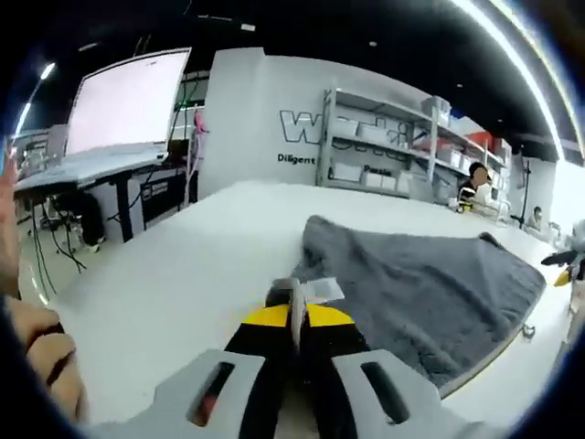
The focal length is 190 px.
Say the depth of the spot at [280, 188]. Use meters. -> 0.869 meters
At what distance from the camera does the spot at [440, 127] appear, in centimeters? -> 207.7 centimeters
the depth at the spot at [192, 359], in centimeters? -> 9.2 centimeters
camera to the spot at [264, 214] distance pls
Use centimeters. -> 44.7 centimeters
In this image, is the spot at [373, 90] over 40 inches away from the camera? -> yes
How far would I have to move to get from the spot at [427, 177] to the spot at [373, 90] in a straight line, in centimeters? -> 161.5 centimeters
